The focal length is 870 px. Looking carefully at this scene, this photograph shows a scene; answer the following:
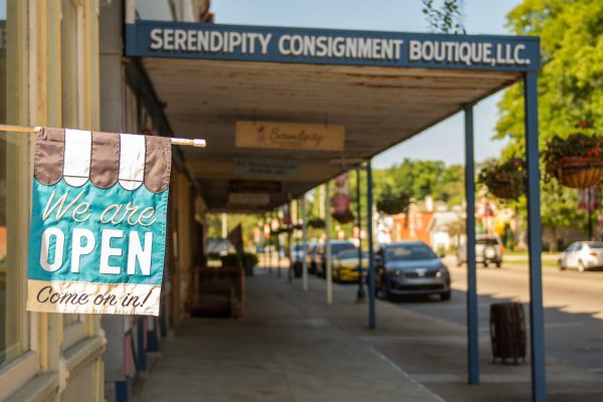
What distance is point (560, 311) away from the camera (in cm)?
1938

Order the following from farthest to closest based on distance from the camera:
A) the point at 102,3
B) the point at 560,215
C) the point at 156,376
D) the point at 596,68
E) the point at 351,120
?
the point at 560,215 > the point at 596,68 > the point at 351,120 > the point at 156,376 > the point at 102,3

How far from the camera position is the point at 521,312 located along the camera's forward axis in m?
11.2

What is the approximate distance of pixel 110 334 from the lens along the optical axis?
754cm

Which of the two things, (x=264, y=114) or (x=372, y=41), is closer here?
(x=372, y=41)

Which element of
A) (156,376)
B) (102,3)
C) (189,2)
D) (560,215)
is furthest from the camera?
(560,215)

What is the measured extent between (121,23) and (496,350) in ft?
21.4

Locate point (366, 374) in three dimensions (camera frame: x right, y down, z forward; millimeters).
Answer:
(770, 2059, 10352)

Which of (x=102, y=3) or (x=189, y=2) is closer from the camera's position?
(x=102, y=3)

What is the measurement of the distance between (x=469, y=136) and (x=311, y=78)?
221 cm

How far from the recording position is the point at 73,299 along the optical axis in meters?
3.69

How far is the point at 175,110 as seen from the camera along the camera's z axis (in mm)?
11414

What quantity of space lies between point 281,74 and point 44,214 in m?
5.42

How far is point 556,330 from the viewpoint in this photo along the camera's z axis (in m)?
15.8

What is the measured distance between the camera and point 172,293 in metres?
14.8

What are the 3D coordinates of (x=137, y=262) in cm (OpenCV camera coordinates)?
(-71, 27, 374)

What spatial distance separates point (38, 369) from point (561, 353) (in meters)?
9.65

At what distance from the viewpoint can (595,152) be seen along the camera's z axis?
31.2ft

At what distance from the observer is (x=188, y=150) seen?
1523cm

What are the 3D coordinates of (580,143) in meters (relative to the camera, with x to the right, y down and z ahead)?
(3.05, -0.63, 9.53)

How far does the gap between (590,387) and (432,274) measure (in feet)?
48.4

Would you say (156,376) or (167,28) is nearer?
(167,28)

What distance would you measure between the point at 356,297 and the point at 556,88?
18330 millimetres
